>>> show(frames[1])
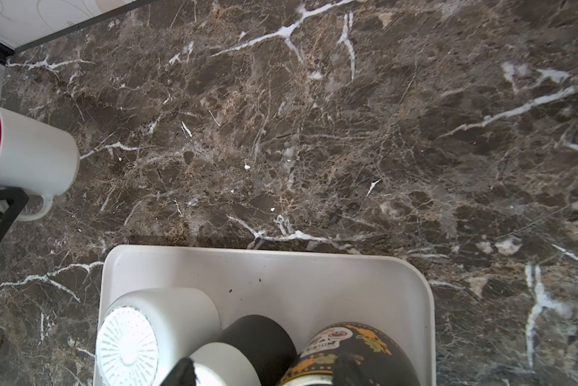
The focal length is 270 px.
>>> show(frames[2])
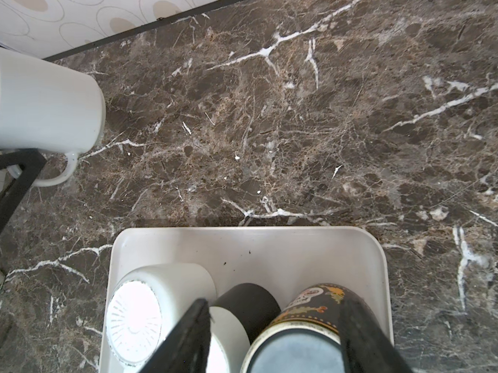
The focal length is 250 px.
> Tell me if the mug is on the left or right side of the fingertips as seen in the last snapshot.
left
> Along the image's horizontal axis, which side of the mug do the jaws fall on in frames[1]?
right
